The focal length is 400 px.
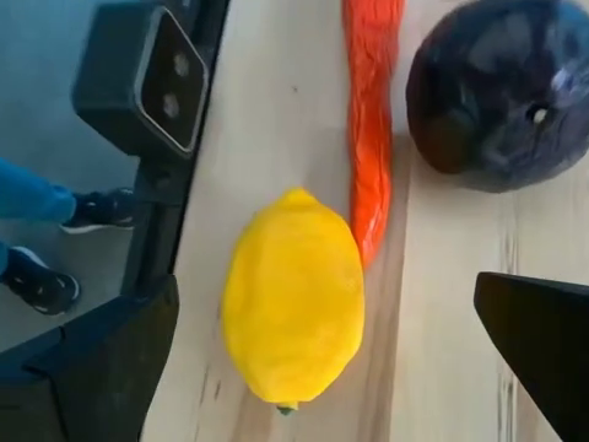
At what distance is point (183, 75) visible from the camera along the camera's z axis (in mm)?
160

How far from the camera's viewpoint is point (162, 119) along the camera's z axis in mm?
151

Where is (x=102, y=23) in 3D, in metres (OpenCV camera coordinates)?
(-0.069, -0.071, 0.142)

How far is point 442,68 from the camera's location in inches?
4.95

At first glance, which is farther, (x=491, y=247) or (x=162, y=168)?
(x=162, y=168)

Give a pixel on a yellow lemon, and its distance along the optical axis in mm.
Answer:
(293, 295), 121 mm

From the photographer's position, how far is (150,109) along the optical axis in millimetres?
144

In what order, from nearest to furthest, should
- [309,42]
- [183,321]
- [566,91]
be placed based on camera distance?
1. [566,91]
2. [183,321]
3. [309,42]

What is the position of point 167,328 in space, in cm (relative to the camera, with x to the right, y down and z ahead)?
(-3.1, 2.7, 9.8)

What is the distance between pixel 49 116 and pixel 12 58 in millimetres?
274

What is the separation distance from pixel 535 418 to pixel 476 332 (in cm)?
3.4

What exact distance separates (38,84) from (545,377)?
1.504 metres

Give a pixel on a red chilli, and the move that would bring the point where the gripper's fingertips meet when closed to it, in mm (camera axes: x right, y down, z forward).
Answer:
(373, 123), offset (22, -58, 53)

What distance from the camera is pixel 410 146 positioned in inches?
6.71

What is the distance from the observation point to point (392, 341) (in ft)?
0.497

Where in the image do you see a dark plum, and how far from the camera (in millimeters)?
[512, 91], 117 millimeters

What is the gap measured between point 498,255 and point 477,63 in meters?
0.075

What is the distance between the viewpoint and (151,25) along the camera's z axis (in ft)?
0.463

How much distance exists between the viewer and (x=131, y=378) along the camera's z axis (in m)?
0.080
